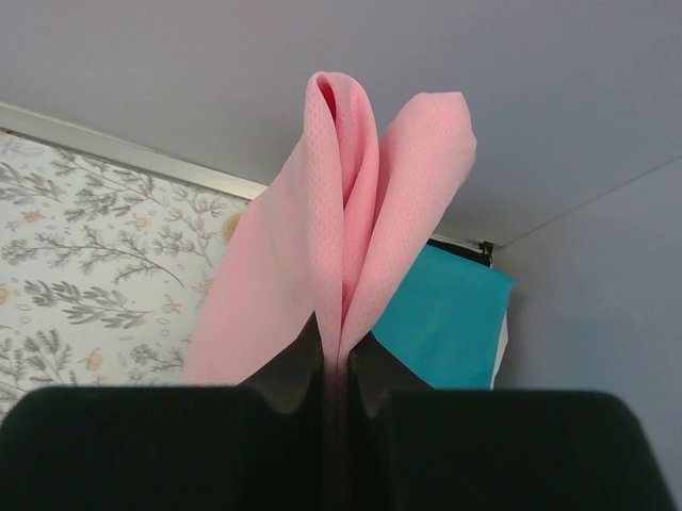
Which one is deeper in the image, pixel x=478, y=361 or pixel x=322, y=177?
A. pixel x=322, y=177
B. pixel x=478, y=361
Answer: B
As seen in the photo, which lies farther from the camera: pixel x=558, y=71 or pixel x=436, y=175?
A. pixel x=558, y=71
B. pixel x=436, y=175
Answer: A
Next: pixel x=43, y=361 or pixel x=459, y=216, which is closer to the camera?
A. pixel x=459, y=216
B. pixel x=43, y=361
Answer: B
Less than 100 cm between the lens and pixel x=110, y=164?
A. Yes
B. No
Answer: A
